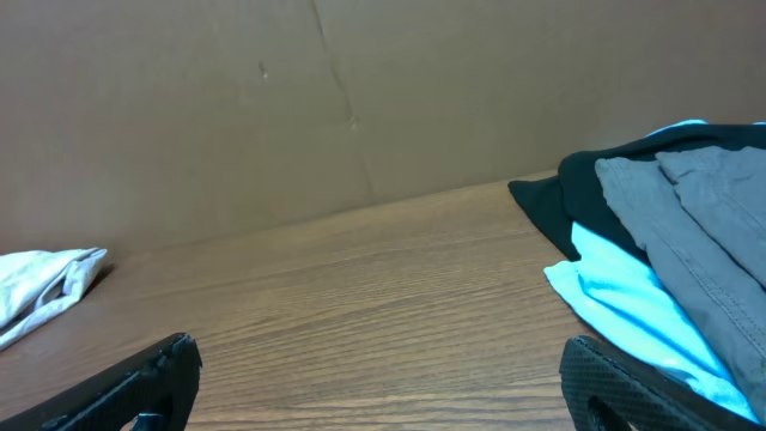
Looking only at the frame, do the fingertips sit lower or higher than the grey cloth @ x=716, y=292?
Lower.
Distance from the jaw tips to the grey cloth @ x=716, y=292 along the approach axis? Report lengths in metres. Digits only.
0.150
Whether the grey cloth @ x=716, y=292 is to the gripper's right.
Yes.
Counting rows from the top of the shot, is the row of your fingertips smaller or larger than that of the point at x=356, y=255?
Larger.
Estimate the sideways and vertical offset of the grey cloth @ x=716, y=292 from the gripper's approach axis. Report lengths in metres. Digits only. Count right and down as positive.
0.233, 0.089
